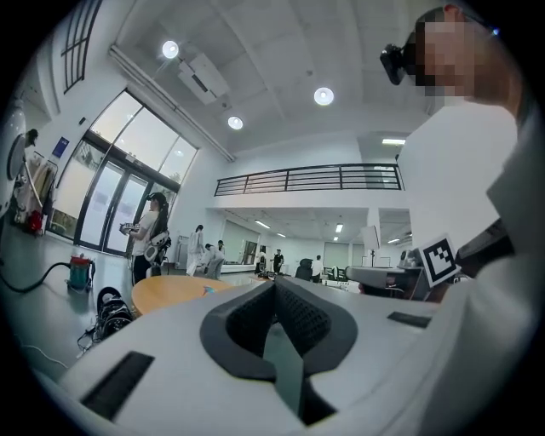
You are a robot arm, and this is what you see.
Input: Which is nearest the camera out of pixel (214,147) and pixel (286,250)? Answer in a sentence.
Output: Of pixel (214,147) and pixel (286,250), the shallower in depth is pixel (214,147).
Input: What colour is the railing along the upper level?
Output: The railing along the upper level is black.
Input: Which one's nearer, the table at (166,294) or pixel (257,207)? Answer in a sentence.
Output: Of pixel (257,207) and the table at (166,294), the one nearer the lens is the table at (166,294).
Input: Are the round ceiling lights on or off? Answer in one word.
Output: On
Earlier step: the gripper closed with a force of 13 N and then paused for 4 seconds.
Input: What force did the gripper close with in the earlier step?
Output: The gripper closed with a force of 13 N.
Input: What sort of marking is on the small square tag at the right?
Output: A black-and-white blocky code pattern
